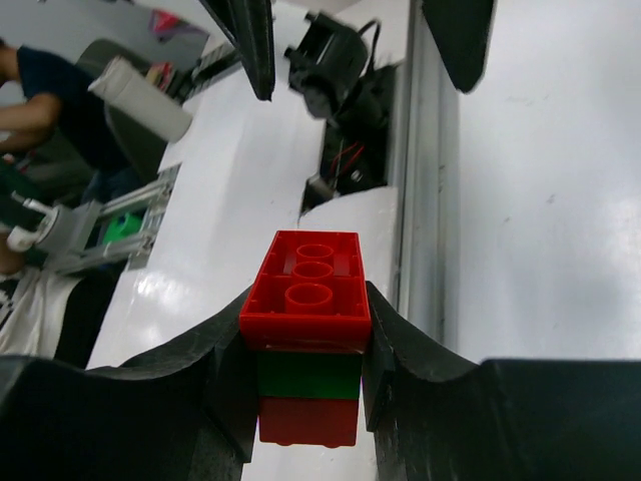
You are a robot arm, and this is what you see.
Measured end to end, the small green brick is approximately 29 mm.
